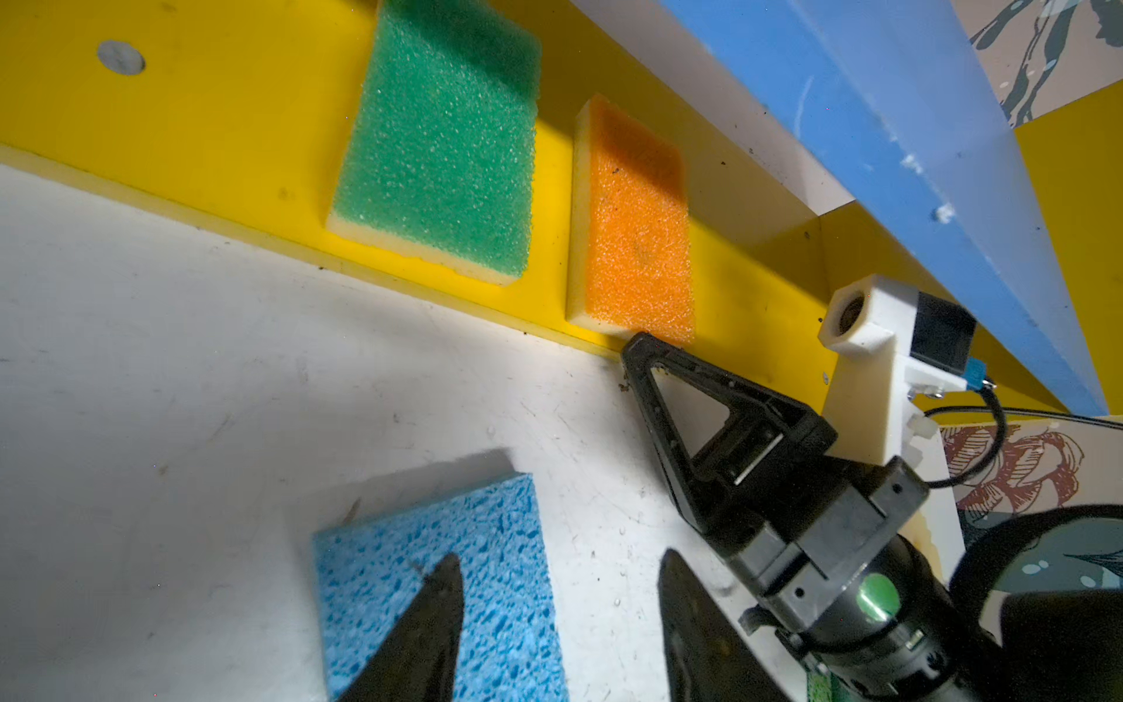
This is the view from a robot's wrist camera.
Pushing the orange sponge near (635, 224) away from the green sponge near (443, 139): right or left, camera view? right
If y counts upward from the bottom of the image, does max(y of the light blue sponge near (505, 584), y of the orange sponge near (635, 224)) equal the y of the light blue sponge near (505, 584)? no
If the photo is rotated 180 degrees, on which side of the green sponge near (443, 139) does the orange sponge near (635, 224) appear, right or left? left
